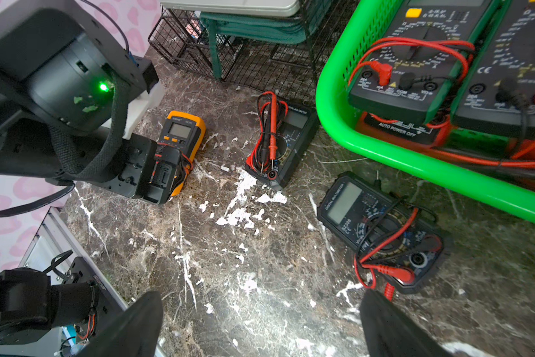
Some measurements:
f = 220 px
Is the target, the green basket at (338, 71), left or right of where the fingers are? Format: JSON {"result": "right"}
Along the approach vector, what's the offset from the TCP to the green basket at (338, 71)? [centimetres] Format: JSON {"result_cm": 18.3}
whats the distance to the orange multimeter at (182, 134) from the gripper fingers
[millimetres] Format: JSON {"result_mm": 345}
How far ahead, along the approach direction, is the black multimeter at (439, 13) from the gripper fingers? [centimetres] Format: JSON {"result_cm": 19.7}
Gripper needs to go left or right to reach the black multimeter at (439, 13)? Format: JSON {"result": "right"}
